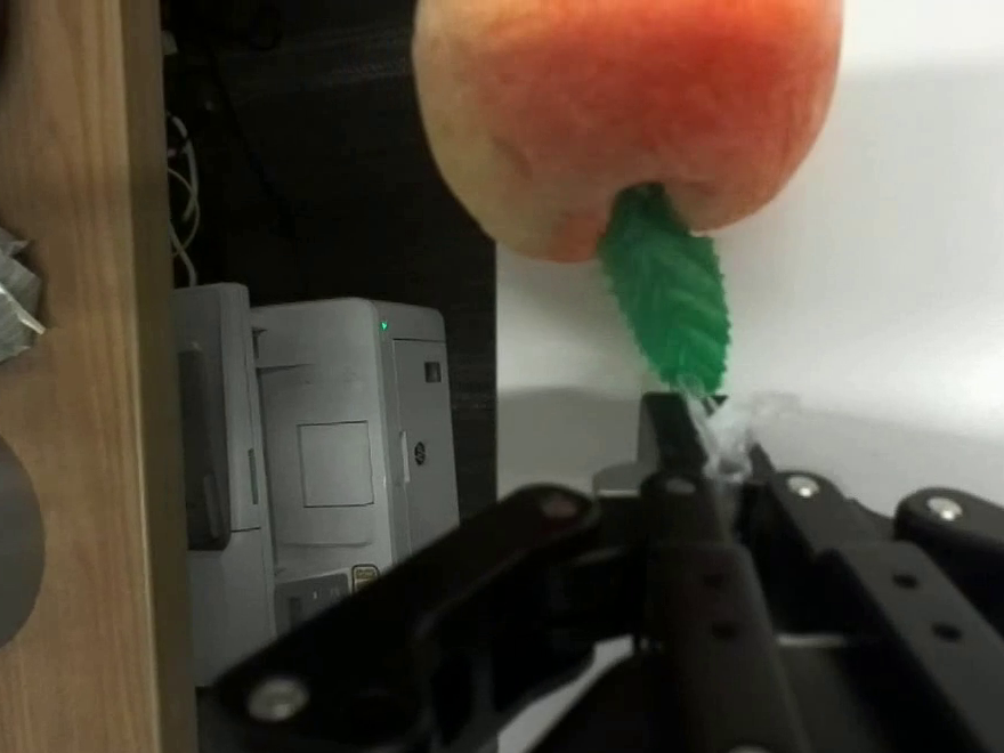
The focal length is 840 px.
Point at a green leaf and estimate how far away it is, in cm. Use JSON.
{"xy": [662, 264], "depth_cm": 15.1}
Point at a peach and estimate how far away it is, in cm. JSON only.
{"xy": [591, 95], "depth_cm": 12.0}
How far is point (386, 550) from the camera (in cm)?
88.0
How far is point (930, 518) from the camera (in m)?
0.118
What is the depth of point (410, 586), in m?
0.101
